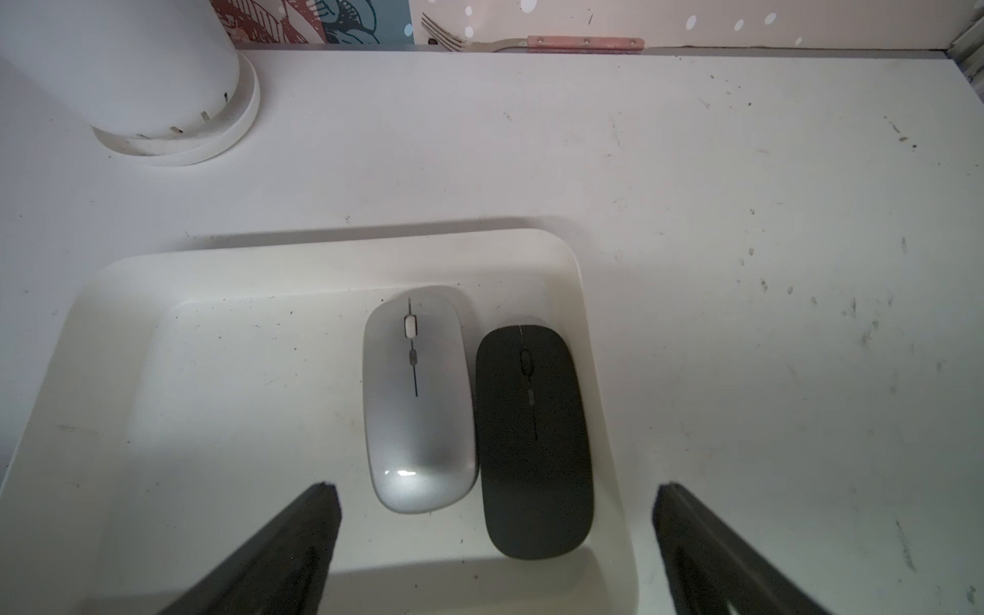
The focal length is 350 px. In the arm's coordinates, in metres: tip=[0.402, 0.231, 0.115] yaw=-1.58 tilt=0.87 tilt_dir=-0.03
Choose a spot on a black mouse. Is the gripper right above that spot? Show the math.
Black mouse: at (531, 442)
Spot straight below the gripper: (489, 485)
Offset right in the image ≈ 0.022 m
Offset up in the image ≈ 0.019 m
Image right, in the arm's axes = (cos(yaw), sin(yaw)) = (cos(-1.58), sin(-1.58)) = (-0.009, -1.000)
Image up, in the arm's axes = (-sin(yaw), cos(yaw)) = (1.000, -0.009)
Move = offset right * image right + offset up * image up = 0.022 * (-0.009, -1.000) + 0.019 * (1.000, -0.009) = (0.019, -0.022) m
New position = tip + move = (0.402, 0.231) + (0.019, -0.022) = (0.421, 0.209) m
Distance to move = sqrt(0.019^2 + (-0.022)^2) = 0.029 m
Lined up (within 0.02 m)? 0.029 >= 0.02, so no
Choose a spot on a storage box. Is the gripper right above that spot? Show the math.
Storage box: at (330, 251)
Spot straight below the gripper: (489, 485)
Offset right in the image ≈ -0.095 m
Offset up in the image ≈ 0.115 m
Image right, in the arm's axes = (cos(yaw), sin(yaw)) = (cos(-1.58), sin(-1.58)) = (-0.009, -1.000)
Image up, in the arm's axes = (-sin(yaw), cos(yaw)) = (1.000, -0.009)
Move = offset right * image right + offset up * image up = -0.095 * (-0.009, -1.000) + 0.115 * (1.000, -0.009) = (0.116, 0.094) m
New position = tip + move = (0.402, 0.231) + (0.116, 0.094) = (0.518, 0.325) m
Distance to move = sqrt(0.116^2 + 0.094^2) = 0.149 m
Lined up (within 0.02 m)? 0.149 >= 0.02, so no
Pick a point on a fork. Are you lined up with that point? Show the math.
Fork: at (531, 43)
Spot straight below the gripper: (489, 485)
Offset right in the image ≈ 0.039 m
Offset up in the image ≈ 0.372 m
Image right, in the arm's axes = (cos(yaw), sin(yaw)) = (cos(-1.58), sin(-1.58)) = (-0.009, -1.000)
Image up, in the arm's axes = (-sin(yaw), cos(yaw)) = (1.000, -0.009)
Move = offset right * image right + offset up * image up = 0.039 * (-0.009, -1.000) + 0.372 * (1.000, -0.009) = (0.372, -0.042) m
New position = tip + move = (0.402, 0.231) + (0.372, -0.042) = (0.774, 0.189) m
Distance to move = sqrt(0.372^2 + (-0.042)^2) = 0.374 m
Lined up (within 0.02 m)? 0.374 >= 0.02, so no
